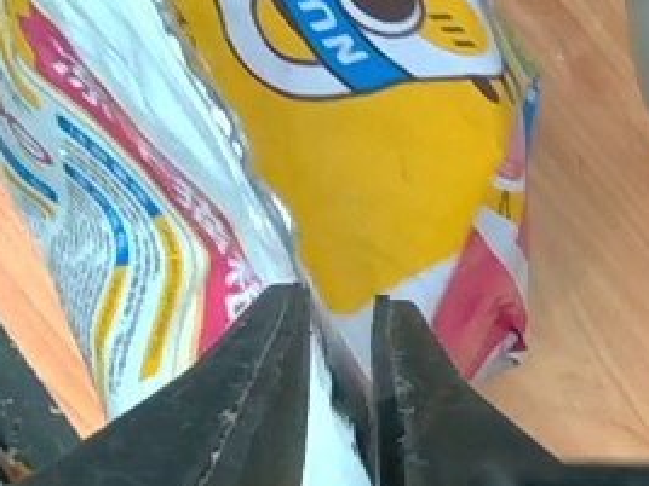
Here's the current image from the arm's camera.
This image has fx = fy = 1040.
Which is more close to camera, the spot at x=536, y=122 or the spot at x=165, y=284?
spot at x=165, y=284
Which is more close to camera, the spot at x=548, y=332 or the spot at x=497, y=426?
spot at x=497, y=426
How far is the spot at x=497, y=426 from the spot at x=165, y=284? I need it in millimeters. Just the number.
145
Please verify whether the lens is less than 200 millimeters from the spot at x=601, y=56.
nope
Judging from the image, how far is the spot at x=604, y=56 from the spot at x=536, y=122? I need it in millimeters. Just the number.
40
